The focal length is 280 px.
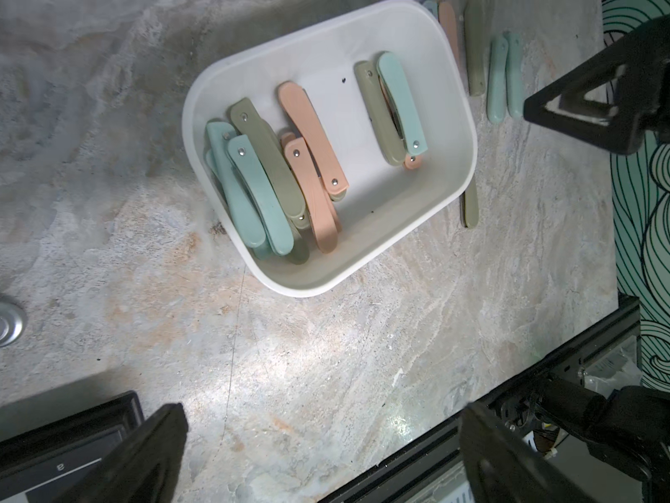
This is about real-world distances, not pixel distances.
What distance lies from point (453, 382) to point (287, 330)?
239 millimetres

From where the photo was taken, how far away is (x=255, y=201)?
23.0 centimetres

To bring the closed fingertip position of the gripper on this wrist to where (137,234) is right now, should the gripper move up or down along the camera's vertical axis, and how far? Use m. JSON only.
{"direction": "up", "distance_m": 0.065}

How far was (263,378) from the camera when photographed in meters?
0.262

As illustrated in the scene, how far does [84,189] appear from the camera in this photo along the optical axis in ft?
0.650

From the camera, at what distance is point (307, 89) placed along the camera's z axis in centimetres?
26.7

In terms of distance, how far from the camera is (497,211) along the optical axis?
0.395 meters

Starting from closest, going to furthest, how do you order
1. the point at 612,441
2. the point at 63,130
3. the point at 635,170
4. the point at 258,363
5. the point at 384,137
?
the point at 63,130, the point at 258,363, the point at 384,137, the point at 612,441, the point at 635,170

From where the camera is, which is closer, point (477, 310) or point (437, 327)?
point (437, 327)

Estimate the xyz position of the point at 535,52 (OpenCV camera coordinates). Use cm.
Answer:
(27.6, -25.7, 40.9)

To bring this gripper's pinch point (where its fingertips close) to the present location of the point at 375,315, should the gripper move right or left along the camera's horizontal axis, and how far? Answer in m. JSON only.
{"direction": "right", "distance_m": 0.049}

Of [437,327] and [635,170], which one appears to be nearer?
[437,327]

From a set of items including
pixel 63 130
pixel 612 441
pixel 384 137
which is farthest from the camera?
pixel 612 441

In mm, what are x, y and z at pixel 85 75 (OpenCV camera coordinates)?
(-182, -120, 196)

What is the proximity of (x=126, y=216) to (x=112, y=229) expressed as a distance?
13 mm

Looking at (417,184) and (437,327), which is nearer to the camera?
(417,184)

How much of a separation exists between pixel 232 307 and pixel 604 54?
1.086 feet

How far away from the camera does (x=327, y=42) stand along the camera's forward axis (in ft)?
0.739

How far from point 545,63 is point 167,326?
0.566 meters

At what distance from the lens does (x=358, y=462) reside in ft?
1.025

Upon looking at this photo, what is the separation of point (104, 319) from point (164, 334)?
0.044 m

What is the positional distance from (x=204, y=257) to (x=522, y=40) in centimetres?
47.9

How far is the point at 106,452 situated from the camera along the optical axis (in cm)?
17.7

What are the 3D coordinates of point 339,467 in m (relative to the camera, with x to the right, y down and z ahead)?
(0.005, 0.220, 0.303)

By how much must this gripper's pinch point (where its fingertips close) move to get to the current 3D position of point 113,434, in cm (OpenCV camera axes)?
(-14.3, 6.2, 8.4)

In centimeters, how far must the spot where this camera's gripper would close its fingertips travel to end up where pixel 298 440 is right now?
22.7

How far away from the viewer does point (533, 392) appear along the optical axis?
42.1 cm
